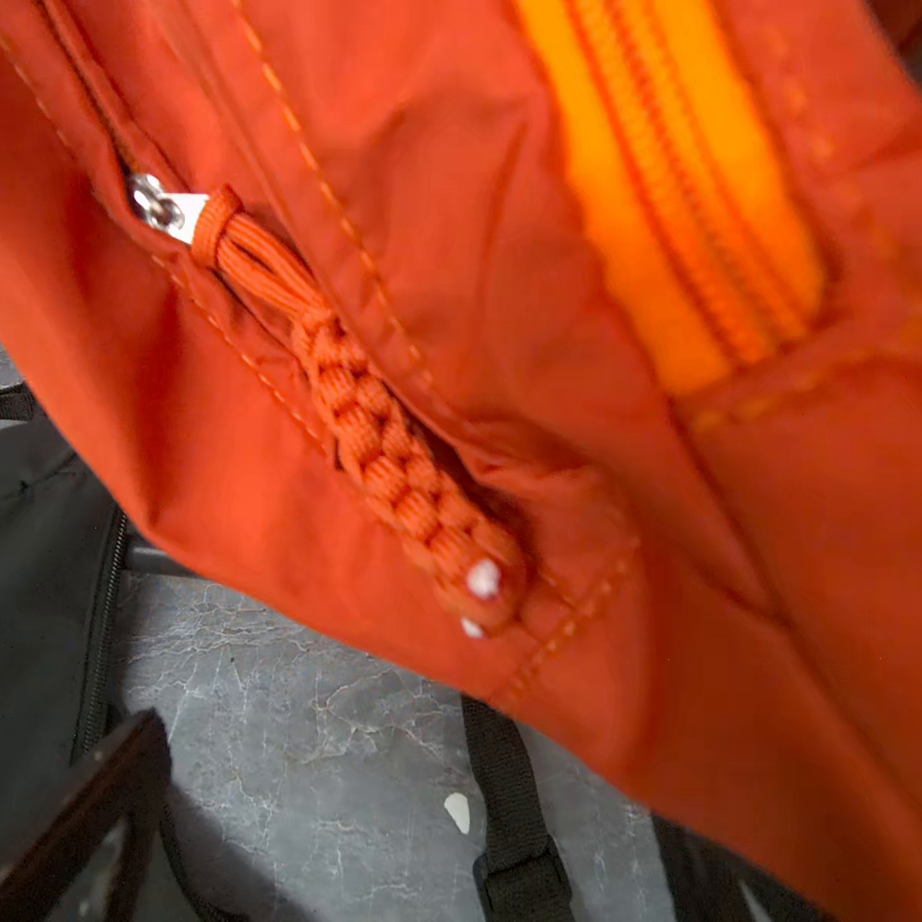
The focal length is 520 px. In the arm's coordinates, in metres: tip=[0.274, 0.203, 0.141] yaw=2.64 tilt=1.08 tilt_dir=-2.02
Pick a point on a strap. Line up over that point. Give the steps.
Strap: pixel (525, 891)
Spot straight below the gripper: (430, 795)
Gap right in the image ~ 0.031 m
Gap up in the image ~ -0.026 m
Image right, in the arm's axes = (cos(yaw), sin(yaw)) = (cos(2.64), sin(2.64)) = (-0.877, 0.481)
Image up, in the arm's axes = (-sin(yaw), cos(yaw)) = (-0.481, -0.877)
Move = gap right * image right + gap up * image up = 0.031 * (-0.877, 0.481) + (-0.026) * (-0.481, -0.877) = (-0.015, 0.038) m
New position = tip + move = (0.274, 0.203) + (-0.015, 0.038) = (0.259, 0.241) m
Distance to move = sqrt((-0.015)**2 + 0.038**2) = 0.041 m
Lined up before moving (within 0.02 m)? 0.041 >= 0.02, so no
